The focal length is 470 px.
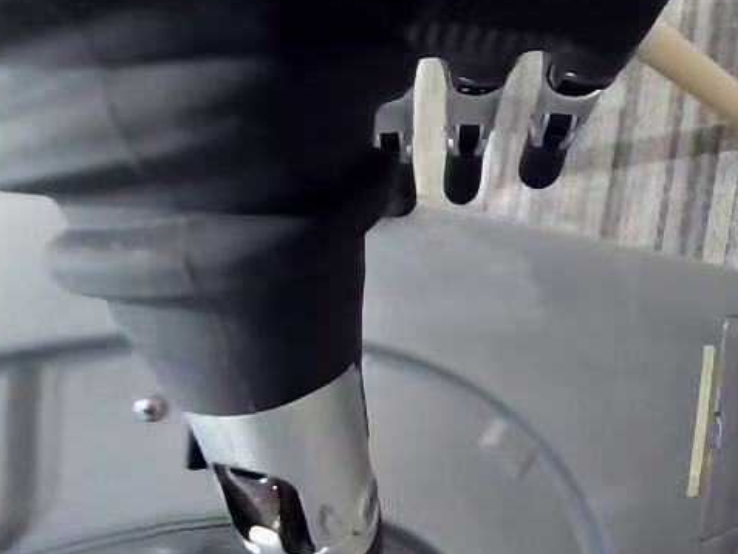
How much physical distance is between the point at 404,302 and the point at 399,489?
0.066 meters

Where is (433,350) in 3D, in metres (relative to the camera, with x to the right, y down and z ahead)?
(0.024, 0.026, 0.165)

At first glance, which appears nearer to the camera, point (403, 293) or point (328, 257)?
point (328, 257)

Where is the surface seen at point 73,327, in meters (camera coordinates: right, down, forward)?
(-0.066, 0.012, 0.109)

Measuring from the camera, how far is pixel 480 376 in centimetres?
17.7

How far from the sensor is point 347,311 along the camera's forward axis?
0.214 ft

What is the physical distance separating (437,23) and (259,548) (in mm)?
83

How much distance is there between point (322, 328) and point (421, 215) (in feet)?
0.353

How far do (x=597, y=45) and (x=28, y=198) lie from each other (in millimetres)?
121

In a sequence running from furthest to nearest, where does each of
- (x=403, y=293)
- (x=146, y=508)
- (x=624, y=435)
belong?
1. (x=624, y=435)
2. (x=403, y=293)
3. (x=146, y=508)

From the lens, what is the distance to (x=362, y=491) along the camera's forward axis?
7.7 centimetres

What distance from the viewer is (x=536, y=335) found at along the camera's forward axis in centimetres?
19.3

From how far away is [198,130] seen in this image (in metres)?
0.048

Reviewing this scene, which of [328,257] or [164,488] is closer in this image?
[328,257]

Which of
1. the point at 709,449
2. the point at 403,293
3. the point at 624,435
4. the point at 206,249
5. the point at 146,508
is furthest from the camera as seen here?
the point at 709,449

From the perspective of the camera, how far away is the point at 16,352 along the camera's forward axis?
104 millimetres

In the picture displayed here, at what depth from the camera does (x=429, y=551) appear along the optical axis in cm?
17.0

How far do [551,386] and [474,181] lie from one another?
0.097 metres

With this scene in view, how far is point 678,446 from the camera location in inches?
10.24

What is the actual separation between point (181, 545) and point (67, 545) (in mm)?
28

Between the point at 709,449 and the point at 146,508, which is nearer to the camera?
the point at 146,508

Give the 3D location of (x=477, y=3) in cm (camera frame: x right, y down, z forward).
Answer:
(1.5, -3.7, 6.5)

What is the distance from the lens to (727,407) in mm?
293
